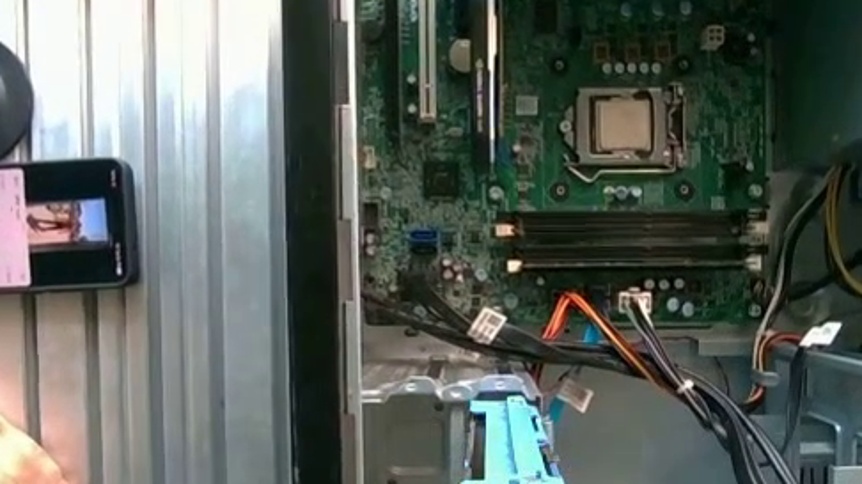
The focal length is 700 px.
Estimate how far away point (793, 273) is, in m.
0.431
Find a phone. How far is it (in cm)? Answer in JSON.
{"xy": [16, 226], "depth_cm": 42.5}
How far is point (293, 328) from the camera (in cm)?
26.6
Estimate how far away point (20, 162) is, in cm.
42.4
